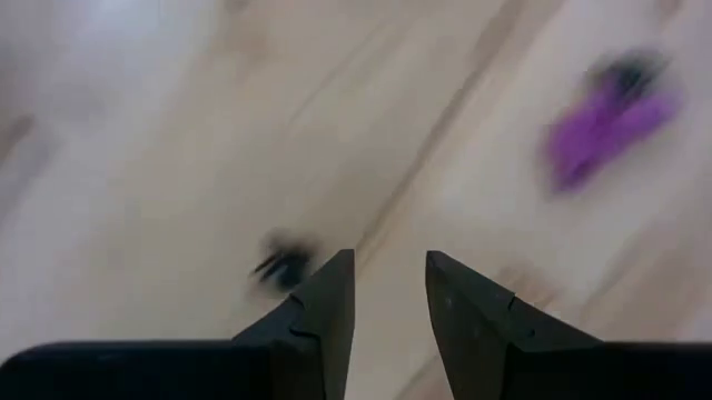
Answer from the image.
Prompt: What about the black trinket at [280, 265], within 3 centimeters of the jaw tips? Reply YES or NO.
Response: NO

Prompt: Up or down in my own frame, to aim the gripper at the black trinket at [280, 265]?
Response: down

